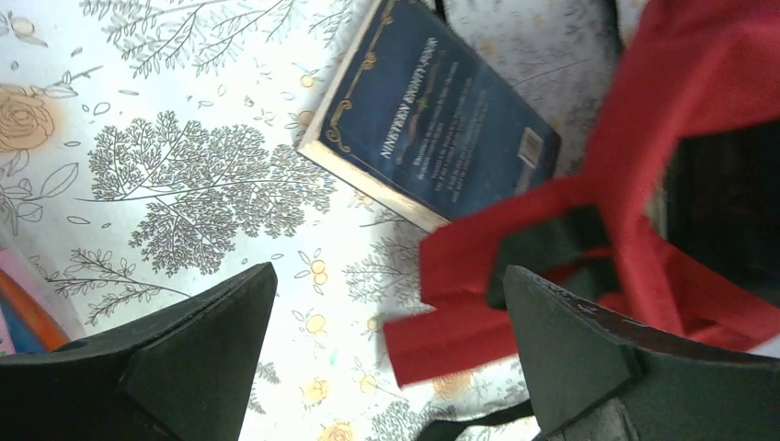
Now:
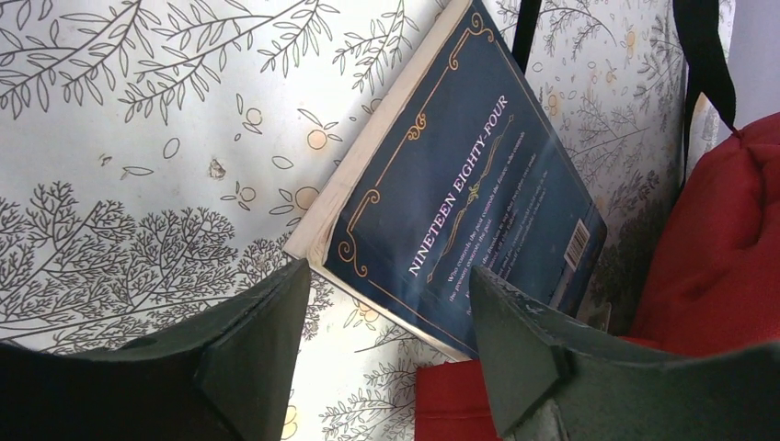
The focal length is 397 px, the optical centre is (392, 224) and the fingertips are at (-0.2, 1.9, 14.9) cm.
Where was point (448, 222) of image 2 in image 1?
[406, 123]
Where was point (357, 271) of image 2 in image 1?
[342, 148]
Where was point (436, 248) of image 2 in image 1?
[400, 141]
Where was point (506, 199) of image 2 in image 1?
[452, 109]
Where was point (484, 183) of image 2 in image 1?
[430, 97]
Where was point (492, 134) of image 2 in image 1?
[429, 64]
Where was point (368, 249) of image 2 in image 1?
[348, 136]
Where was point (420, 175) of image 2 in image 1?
[378, 92]
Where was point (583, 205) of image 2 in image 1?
[529, 118]
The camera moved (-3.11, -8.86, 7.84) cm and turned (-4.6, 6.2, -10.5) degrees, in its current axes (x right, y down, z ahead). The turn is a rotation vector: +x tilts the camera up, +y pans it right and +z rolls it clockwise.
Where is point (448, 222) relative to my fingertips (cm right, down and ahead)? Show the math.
In image 1: (406, 123)
Lens distortion: small
With the camera's turn undone = (406, 123) rotated by (4.6, -6.2, 10.5) degrees = (385, 89)
Disparity in y = 89 - 222 = -133 px
Pixels from centre = 89 - 224 = -135 px
Depth = (focal length · move down - pixels from centre · move ahead) / disparity = (397 · (-8.86) - (-135) · 7.84) / (-133) = (-3517.42 - (-1058.4)) / (-133) = -2459.02 / (-133) = 18.5 cm
Right of the camera = (x - centre x) · depth / focal length = (448 - 392) · 18.5 / 397 = 2.6 cm
Down from the camera = (y - centre y) · depth / focal length = (222 - 224) · 18.5 / 397 = -0.1 cm
Offset = (right, down, depth) - fingertips = (2.6, -0.1, 18.5) - (-0.2, 1.9, 14.9) = (2.8, -2.0, 3.6) cm
Between the fingers? no
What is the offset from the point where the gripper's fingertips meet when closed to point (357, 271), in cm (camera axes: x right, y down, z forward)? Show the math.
In image 1: (342, 148)
Lens distortion: small
With the camera's turn undone = (342, 148) rotated by (4.6, -6.2, 10.5) degrees = (315, 101)
Disparity in y = 101 - 271 = -170 px
Pixels from centre = 101 - 224 = -123 px
Depth = (focal length · move down - pixels from centre · move ahead) / disparity = (397 · (-8.86) - (-123) · 7.84) / (-170) = (-3517.42 - (-964.32)) / (-170) = -2553.1 / (-170) = 15.0 cm
Right of the camera = (x - centre x) · depth / focal length = (357 - 392) · 15.0 / 397 = -1.3 cm
Down from the camera = (y - centre y) · depth / focal length = (271 - 224) · 15.0 / 397 = 1.8 cm
Offset = (right, down, depth) - fingertips = (-1.3, 1.8, 15.0) - (-0.2, 1.9, 14.9) = (-1.1, -0.1, 0.1) cm
Between the fingers? yes
